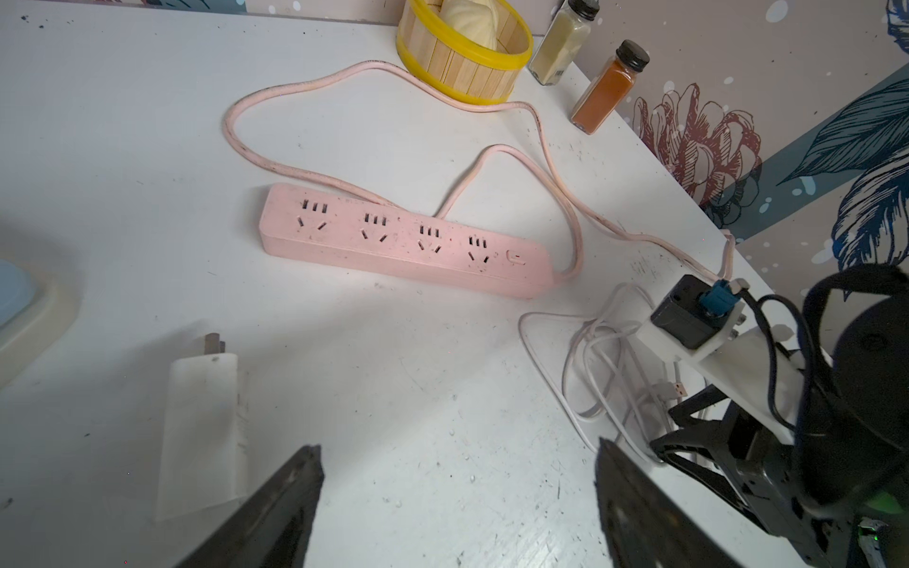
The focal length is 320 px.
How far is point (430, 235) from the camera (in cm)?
25.3
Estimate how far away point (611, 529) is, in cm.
8.7
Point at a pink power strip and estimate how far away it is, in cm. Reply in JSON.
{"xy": [320, 227], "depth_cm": 22.1}
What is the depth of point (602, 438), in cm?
26.0
